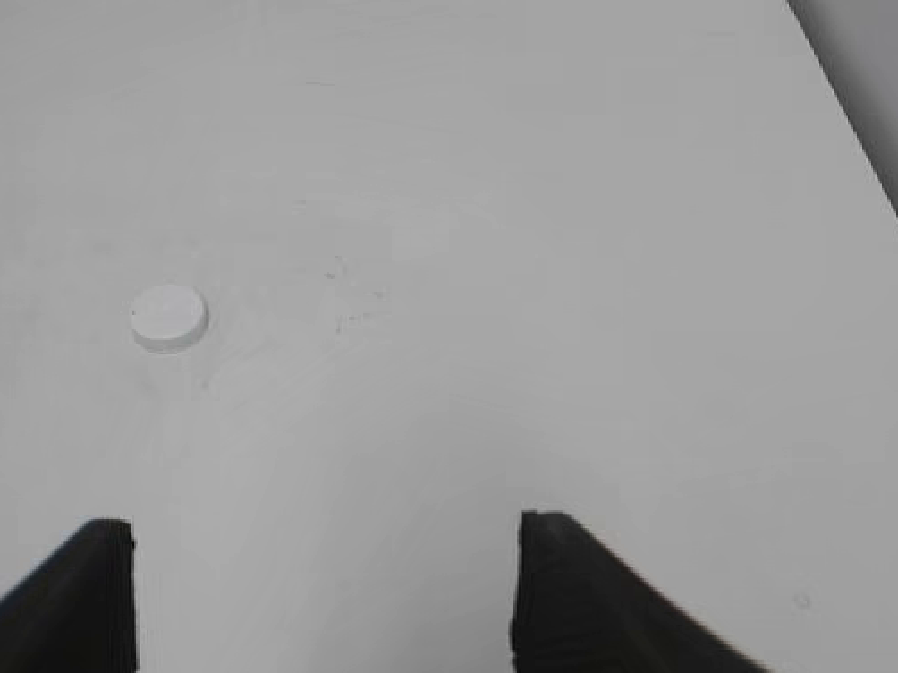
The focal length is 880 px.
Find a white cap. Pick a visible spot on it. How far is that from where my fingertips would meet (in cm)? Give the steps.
Where the fingertips would meet: at (330, 581), depth ≈ 12.1 cm
White cap: at (169, 314), depth ≈ 46.2 cm
Ahead = object depth - fingertip depth = 46.2 - 12.1 = 34.1 cm
Right of the fingertips ≈ -8.8 cm
Down from the fingertips ≈ -6.9 cm
Total distance = √(ahead² + right² + down²) = √(34.1² + (-8.8)² + (-6.9)²) = 35.9 cm
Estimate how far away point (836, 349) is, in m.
0.450
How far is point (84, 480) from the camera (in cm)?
40.9
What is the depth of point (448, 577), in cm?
37.9
